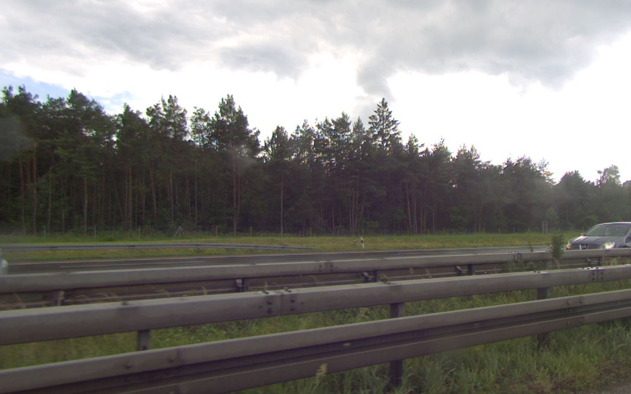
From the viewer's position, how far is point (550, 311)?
4.13m

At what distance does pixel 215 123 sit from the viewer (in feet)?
160

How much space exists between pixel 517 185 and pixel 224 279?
79889mm

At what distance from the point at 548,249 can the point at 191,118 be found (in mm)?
47675

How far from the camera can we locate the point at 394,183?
60108 mm

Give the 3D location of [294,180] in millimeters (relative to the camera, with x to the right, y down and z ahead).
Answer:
(-2628, -2048, 57555)

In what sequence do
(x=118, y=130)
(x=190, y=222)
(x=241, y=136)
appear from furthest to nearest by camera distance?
(x=241, y=136), (x=190, y=222), (x=118, y=130)

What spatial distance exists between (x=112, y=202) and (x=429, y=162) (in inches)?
1646

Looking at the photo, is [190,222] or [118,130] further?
[190,222]

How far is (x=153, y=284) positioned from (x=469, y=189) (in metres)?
65.0

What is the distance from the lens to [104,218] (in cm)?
4668

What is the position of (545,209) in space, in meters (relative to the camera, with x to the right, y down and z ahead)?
(39.15, 2.09, 71.80)

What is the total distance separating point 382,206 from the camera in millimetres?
62662

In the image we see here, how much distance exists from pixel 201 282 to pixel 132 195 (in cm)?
4597

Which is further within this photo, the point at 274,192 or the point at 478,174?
the point at 478,174

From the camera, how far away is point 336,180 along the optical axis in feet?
191

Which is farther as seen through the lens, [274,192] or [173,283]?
[274,192]

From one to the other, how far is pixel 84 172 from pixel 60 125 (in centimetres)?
1171

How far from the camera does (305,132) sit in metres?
59.3

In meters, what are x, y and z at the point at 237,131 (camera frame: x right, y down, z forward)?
(-8.32, -6.77, 47.74)

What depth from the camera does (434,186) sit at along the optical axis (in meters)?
61.4

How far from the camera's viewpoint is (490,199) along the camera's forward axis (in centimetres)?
6433

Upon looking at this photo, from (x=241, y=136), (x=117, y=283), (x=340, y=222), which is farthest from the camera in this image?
(x=340, y=222)
